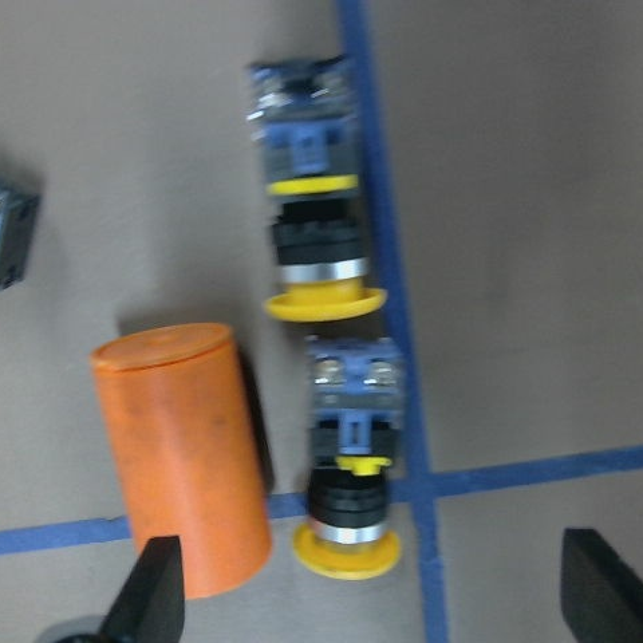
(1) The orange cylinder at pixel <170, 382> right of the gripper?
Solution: No
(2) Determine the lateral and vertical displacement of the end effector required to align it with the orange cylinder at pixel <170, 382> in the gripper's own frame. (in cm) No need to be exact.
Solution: 6 cm to the left and 4 cm up
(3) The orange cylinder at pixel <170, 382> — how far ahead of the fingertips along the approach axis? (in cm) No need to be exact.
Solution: 3 cm
